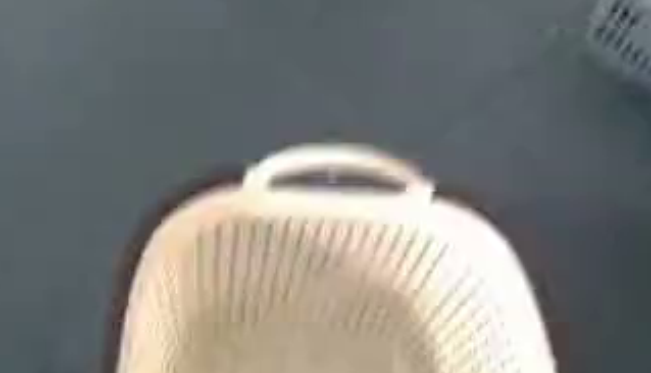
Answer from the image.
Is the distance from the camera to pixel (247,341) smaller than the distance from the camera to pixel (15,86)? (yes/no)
yes

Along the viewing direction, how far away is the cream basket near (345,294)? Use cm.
approximately 61.3 cm

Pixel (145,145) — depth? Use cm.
approximately 77.1 cm

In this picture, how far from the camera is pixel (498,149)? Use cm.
approximately 86.5 cm

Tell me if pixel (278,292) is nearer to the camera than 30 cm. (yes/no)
no

